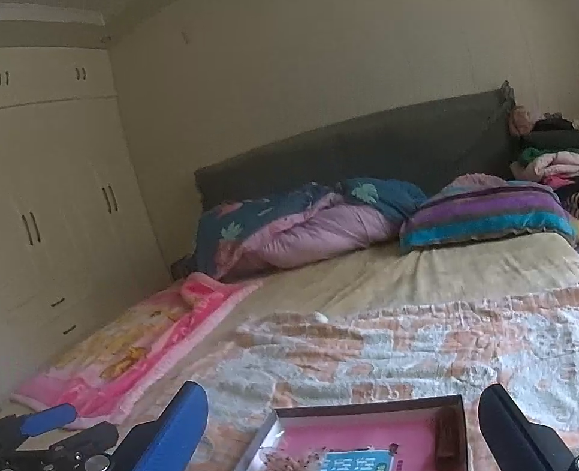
Give me the range from the camera to pixel (341, 359).
(A) 40 centimetres
(B) 71 centimetres
Answer: B
What distance separates pixel (457, 353) from the camera?
(A) 110 centimetres
(B) 59 centimetres
(C) 205 centimetres
(D) 380 centimetres
Answer: B
Pixel (229, 468) is how far from pixel (388, 86)?
(A) 434 centimetres
(B) 225 centimetres
Answer: B
Could you estimate how far pixel (393, 318) is from the camera?
(A) 31 centimetres
(B) 50 centimetres
(C) 80 centimetres
Answer: C
Which one is farther, camera-wise: pixel (293, 310) or pixel (388, 86)?
(A) pixel (293, 310)
(B) pixel (388, 86)
Answer: B
Find how much deeper pixel (453, 359) is than pixel (229, 468) in this image.
(A) 17 centimetres
(B) 10 centimetres
Answer: B
Now find how far pixel (393, 318) is from pixel (293, 310).
(A) 21 centimetres
(B) 62 centimetres
(C) 36 centimetres
(D) 105 centimetres
Answer: C
How far would I have to move to get from pixel (453, 359) to pixel (341, 359) in a straight line?
(A) 61 centimetres
(B) 23 centimetres
(C) 14 centimetres
(D) 37 centimetres
Answer: B
